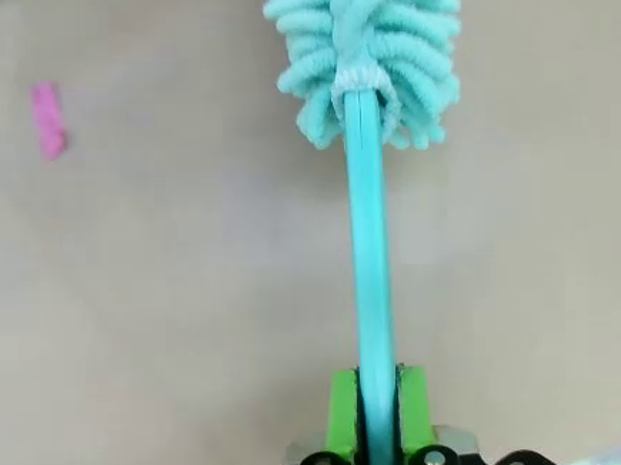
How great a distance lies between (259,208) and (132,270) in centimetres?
8.7

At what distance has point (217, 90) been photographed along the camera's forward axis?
314 millimetres

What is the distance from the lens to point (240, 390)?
0.30 meters

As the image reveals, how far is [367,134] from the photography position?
0.443 feet

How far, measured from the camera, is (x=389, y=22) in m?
0.13

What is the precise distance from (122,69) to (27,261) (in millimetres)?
139

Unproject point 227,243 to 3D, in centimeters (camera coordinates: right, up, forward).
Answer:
(-4.9, -0.6, 30.8)

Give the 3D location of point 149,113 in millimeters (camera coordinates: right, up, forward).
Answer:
(-102, 75, 313)

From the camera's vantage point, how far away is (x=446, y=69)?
139 millimetres

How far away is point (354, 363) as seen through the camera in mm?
303

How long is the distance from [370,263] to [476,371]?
208 millimetres

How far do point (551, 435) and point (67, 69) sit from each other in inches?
16.02

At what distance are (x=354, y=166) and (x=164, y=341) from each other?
213 millimetres

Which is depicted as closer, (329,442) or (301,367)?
(329,442)

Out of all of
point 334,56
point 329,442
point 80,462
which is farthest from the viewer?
point 80,462

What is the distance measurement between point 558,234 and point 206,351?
0.23 meters

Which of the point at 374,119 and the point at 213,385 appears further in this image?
the point at 213,385

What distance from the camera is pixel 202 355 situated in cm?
30.3

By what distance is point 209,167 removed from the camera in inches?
12.23

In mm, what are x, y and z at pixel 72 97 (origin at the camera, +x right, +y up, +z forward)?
(-159, 90, 313)

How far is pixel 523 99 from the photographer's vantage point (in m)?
0.32

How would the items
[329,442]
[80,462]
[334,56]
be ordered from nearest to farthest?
[329,442] < [334,56] < [80,462]

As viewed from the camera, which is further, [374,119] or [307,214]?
[307,214]
